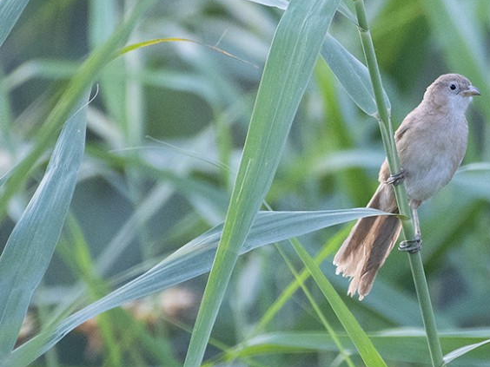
The z-distance from the camera to the small brown bird at column 419, row 175 is 79.9 cm.
In camera coordinates, the narrow grass blade at column 376, row 363 has a depth of 76.8 cm.
